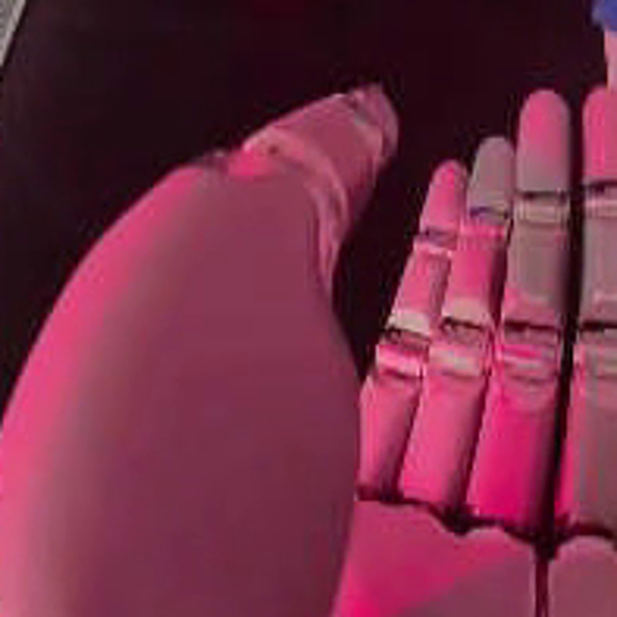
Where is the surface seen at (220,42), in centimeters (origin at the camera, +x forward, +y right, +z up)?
(77.9, -18.1, 43.1)

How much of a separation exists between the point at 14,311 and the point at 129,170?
43.2cm

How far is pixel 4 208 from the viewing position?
37.93 inches

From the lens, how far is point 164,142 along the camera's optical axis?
79.4cm

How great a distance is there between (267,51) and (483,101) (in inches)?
15.95

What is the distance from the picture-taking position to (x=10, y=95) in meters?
1.04

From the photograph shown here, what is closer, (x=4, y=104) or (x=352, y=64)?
(x=352, y=64)

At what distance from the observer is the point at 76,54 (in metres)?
0.95

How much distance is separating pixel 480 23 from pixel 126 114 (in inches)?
29.00

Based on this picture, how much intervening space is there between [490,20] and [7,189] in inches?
47.39

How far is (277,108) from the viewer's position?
0.72 metres

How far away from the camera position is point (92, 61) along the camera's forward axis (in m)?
0.92

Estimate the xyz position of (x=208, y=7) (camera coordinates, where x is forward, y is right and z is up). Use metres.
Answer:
(0.805, -0.220, 0.518)

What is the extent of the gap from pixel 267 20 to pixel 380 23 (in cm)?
23.0

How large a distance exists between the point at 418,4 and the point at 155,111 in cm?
55.5

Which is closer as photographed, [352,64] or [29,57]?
[352,64]

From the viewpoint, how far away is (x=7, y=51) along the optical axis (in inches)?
43.61

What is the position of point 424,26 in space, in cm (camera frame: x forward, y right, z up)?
(64.0, 20.0, 38.3)

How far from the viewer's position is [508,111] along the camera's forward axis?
0.58 metres

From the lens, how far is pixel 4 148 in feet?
3.31
